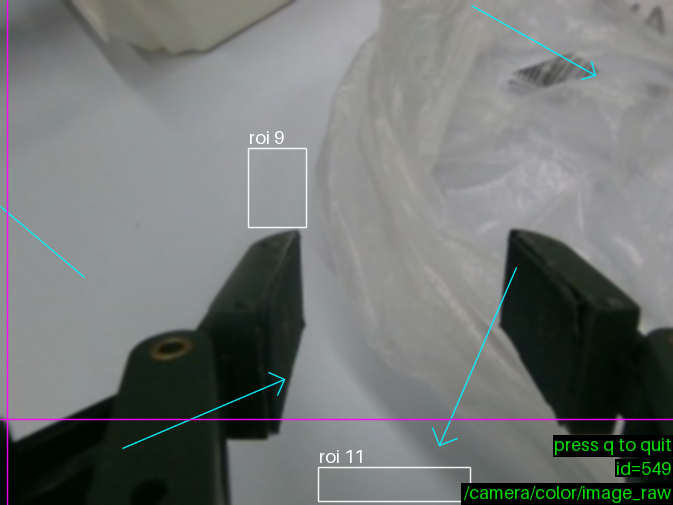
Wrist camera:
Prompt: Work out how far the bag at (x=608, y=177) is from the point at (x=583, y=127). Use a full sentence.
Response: Taking depth into account, the bag at (x=608, y=177) and the point at (x=583, y=127) are 0.030 metres apart.

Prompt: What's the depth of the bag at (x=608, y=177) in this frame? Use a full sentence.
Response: The camera is separated from the bag at (x=608, y=177) by 0.180 metres.

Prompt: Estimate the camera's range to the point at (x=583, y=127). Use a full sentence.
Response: The distance from the camera to the point at (x=583, y=127) is 0.197 metres.

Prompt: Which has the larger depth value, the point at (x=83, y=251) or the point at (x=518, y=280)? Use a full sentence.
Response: Out of the point at (x=83, y=251) and the point at (x=518, y=280), the one further from the camera is the point at (x=83, y=251).

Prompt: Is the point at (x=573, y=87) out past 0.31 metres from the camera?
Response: Nope

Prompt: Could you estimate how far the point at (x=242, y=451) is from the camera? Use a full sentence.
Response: The scene depth at the point at (x=242, y=451) is 0.163 metres.

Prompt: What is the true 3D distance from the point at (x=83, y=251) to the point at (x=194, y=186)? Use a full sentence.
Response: A straight line from the point at (x=83, y=251) to the point at (x=194, y=186) would be 0.063 metres long.

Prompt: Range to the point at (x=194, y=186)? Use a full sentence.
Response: As far as I can tell, the point at (x=194, y=186) is 0.244 metres from the camera.

